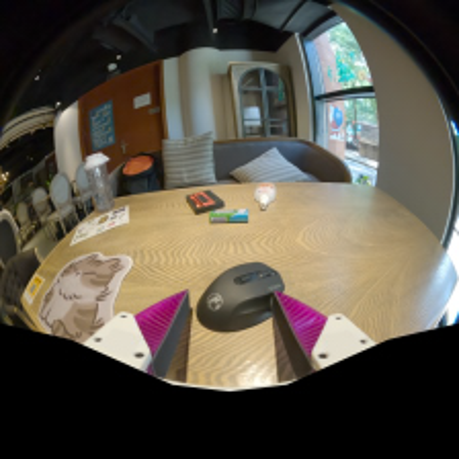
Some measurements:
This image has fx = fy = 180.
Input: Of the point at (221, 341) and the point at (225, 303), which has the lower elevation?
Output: The point at (221, 341)
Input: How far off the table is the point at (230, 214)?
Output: ~0.019 m
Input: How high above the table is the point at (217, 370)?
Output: ~0.000 m
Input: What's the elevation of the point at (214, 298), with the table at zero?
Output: ~0.036 m
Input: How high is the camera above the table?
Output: ~0.197 m
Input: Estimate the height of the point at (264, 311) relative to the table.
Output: ~0.019 m
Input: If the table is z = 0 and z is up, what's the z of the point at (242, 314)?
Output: ~0.024 m
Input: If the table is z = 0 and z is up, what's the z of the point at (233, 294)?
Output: ~0.040 m
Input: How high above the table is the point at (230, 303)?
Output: ~0.036 m
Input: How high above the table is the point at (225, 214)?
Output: ~0.018 m
